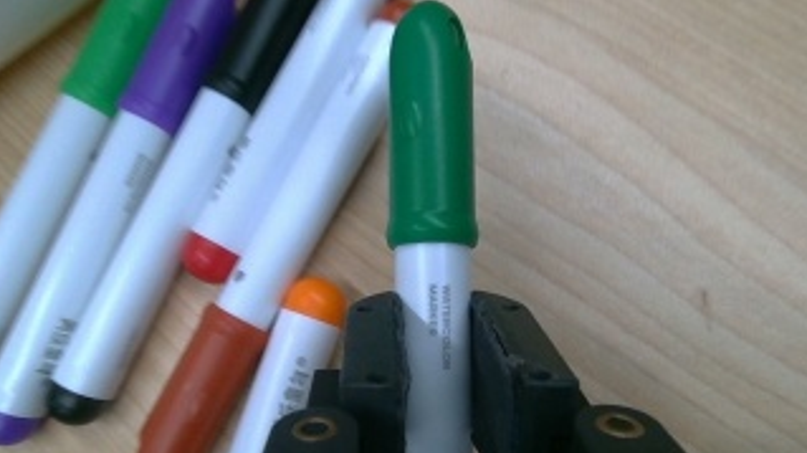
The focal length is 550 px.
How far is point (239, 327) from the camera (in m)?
0.127
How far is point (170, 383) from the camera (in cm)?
12.7
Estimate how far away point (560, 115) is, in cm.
14.0
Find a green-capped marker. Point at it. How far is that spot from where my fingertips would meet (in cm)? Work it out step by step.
Where the fingertips would meet: pixel (429, 331), depth ≈ 11.2 cm
Green-capped marker: pixel (433, 135), depth ≈ 9.2 cm
Ahead = object depth - fingertip depth = 9.2 - 11.2 = -2.0 cm
Right of the fingertips ≈ -0.1 cm
Down from the fingertips ≈ -3.4 cm
Distance = √(ahead² + right² + down²) = √((-2.0)² + (-0.1)² + (-3.4)²) = 3.9 cm
